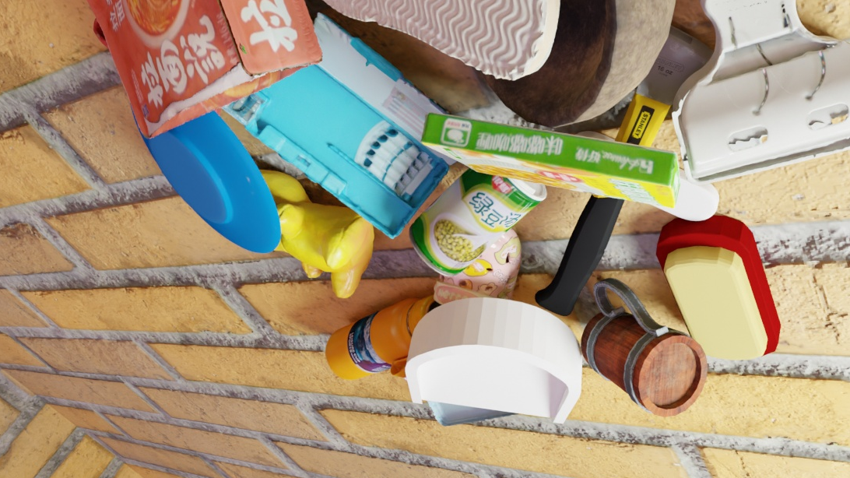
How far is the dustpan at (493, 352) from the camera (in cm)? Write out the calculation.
Opposite edges: (410, 344), (582, 368)
True size across the line of sight ≈ 19.2 cm
Apparent size = sqrt((582 - 410)^2 + (368 - 344)^2) = 174 px
Focal length ≈ 710 px
Distance = focal length * true size / apparent size = 710 * 19.2 / 174 = 78.3 cm
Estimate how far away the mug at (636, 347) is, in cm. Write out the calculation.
Opposite edges: (593, 289), (705, 380)
True size across the line of sight ≈ 14.3 cm
Apparent size = sqrt((705 - 593)^2 + (380 - 289)^2) = 144 px
Distance = focal length * true size / apparent size = 710 * 14.3 / 144 = 70.5 cm
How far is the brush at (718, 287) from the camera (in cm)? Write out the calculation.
Opposite edges: (698, 221), (739, 359)
True size across the line of sight ≈ 13.3 cm
Apparent size = sqrt((739 - 698)^2 + (359 - 221)^2) = 144 px
Distance = focal length * true size / apparent size = 710 * 13.3 / 144 = 65.6 cm
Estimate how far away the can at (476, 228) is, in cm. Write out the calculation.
Opposite edges: (439, 273), (540, 183)
True size across the line of sight ≈ 12.4 cm
Apparent size = sqrt((540 - 439)^2 + (273 - 183)^2) = 135 px
Distance = focal length * true size / apparent size = 710 * 12.4 / 135 = 65.2 cm
